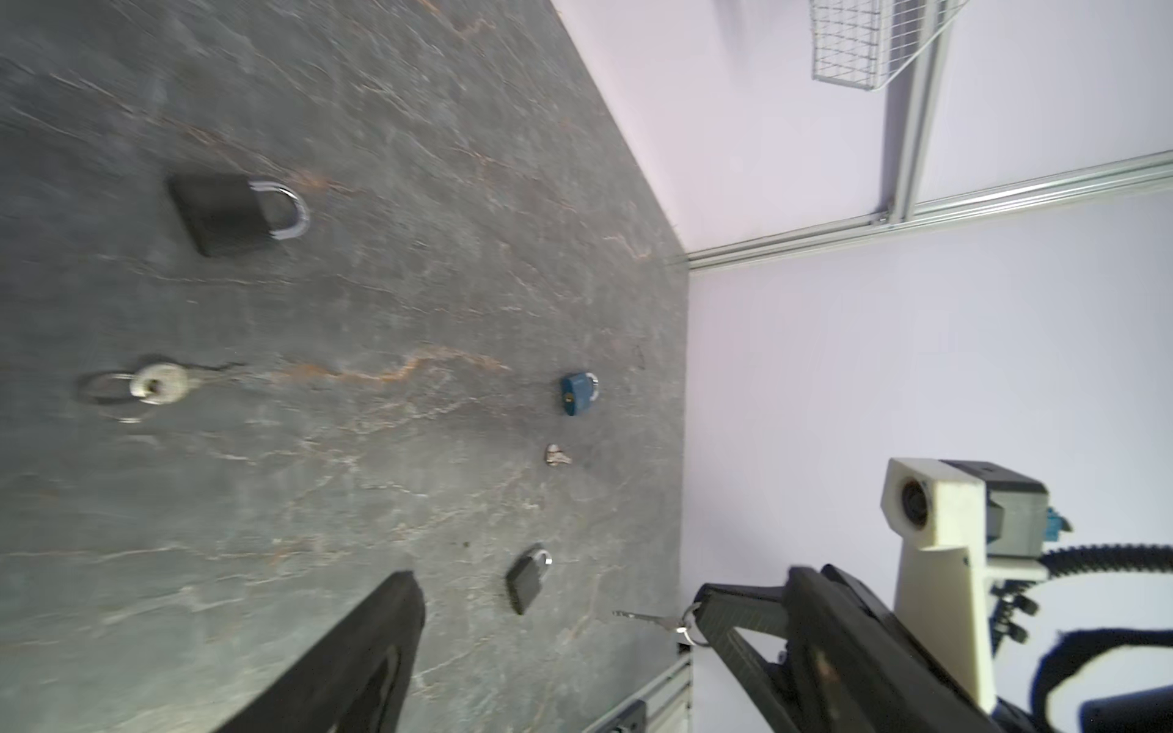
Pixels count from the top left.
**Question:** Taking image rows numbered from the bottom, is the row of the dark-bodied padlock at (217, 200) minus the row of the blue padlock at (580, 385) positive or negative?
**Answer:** Positive.

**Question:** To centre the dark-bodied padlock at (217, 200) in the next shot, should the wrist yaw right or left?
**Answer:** Left.

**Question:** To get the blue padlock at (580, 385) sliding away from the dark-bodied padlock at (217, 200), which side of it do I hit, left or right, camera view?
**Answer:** Left.

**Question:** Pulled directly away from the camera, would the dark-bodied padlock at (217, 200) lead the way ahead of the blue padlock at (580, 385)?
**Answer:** No.

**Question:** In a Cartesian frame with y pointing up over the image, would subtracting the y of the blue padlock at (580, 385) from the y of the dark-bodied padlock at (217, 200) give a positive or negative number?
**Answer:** Positive.

